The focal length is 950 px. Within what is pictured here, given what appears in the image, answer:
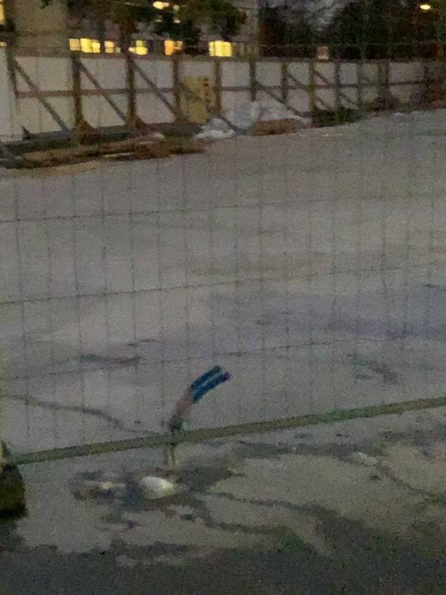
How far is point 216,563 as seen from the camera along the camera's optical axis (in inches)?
121

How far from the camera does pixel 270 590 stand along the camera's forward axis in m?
2.91

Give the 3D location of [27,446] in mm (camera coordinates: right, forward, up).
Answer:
(-813, 3932, -625)

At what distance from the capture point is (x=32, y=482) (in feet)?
11.9

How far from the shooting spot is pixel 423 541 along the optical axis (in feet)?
10.6

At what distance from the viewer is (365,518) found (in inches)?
133

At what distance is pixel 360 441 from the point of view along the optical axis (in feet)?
13.3

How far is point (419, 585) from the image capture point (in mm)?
2942

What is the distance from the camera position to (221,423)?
4.25 m

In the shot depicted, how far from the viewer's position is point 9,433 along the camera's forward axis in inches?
157
